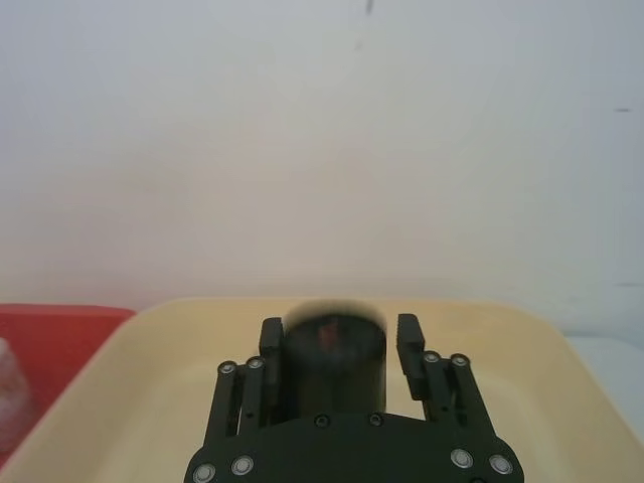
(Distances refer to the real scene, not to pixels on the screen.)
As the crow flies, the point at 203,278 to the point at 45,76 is 22.4cm.
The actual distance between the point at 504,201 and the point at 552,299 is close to 10.2cm.
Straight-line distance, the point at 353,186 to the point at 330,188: 2.0cm.
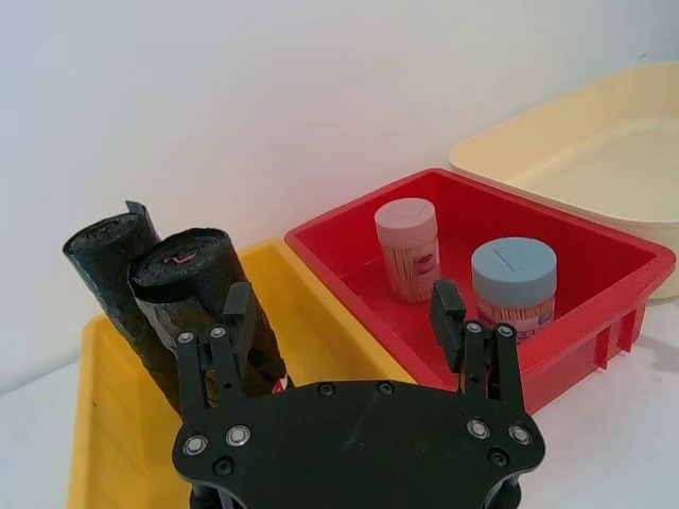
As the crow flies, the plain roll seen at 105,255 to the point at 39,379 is 25.6cm.
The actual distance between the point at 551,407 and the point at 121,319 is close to 26.5cm.
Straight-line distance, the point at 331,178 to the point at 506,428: 37.9cm.
